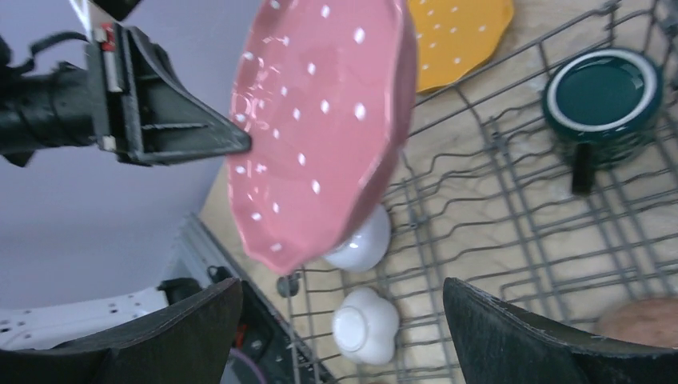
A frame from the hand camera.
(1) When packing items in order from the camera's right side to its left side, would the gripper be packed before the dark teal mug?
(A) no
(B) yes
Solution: A
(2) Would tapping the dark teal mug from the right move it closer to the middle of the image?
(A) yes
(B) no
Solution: A
